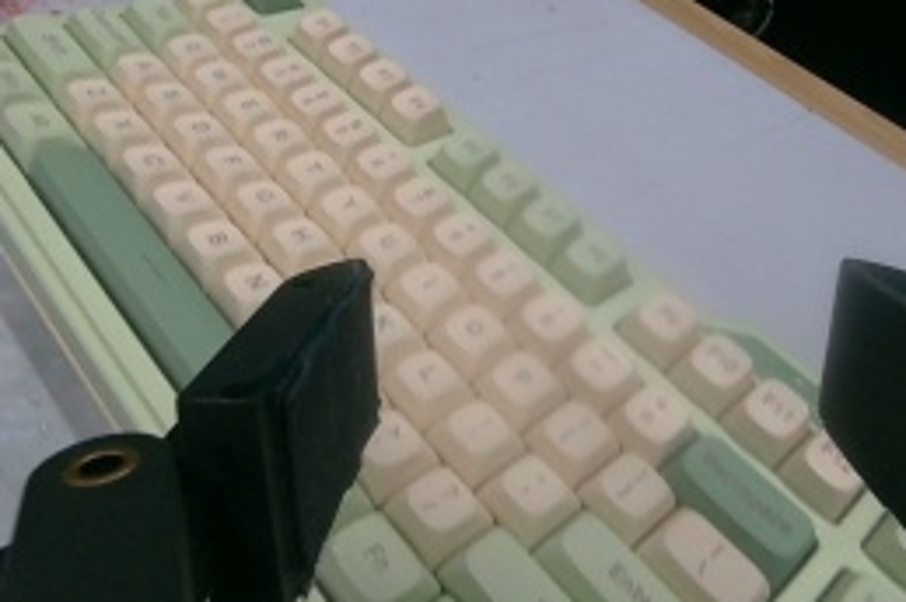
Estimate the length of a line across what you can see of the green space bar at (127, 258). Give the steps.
Physical span ≈ 1.8 cm
Edge pixels: (98, 279), (158, 236)
Span in the image = sqrt((158 - 98)^2 + (279 - 236)^2) = 74 px
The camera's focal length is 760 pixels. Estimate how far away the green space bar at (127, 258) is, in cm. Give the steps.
Distance = focal length * physical span / span in the image = 760 * 1.8 / 74 = 18.5 cm
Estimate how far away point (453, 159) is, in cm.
24.2
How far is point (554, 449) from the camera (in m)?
0.180
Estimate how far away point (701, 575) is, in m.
0.163
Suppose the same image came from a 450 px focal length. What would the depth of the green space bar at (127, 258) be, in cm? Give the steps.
Distance = focal length * physical span / span in the image = 450 * 1.8 / 74 = 10.9 cm
